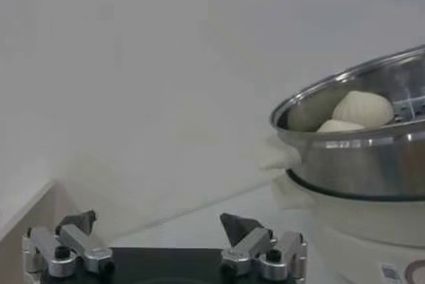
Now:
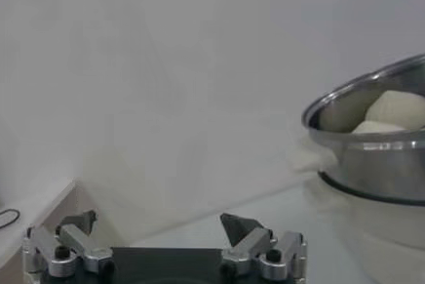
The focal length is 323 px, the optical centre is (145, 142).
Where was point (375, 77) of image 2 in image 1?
[339, 79]
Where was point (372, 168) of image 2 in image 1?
[333, 165]
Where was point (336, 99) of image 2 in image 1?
[303, 99]
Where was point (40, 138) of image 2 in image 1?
[17, 137]
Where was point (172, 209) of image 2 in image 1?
[150, 207]
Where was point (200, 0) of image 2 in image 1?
[176, 1]
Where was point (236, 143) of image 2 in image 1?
[212, 142]
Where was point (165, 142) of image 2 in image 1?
[143, 141]
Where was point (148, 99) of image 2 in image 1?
[126, 98]
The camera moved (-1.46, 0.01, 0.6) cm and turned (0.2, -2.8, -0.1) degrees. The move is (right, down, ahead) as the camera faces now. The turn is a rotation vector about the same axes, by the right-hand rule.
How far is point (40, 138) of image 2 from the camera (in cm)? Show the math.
In image 1: (17, 137)
Lens distortion: small
With the camera's turn undone = (17, 137) rotated by (-0.2, 2.8, 0.1) degrees = (35, 138)
Shift in x = 35 - 40 = -5 px, too small to triangulate
Depth ≈ 81.6 cm
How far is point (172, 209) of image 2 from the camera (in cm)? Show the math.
In image 1: (150, 207)
Lens distortion: small
With the camera's turn undone = (150, 207) rotated by (-0.2, 2.8, 0.1) degrees = (166, 208)
Shift in x = 166 - 172 = -6 px, too small to triangulate
Depth ≈ 78.0 cm
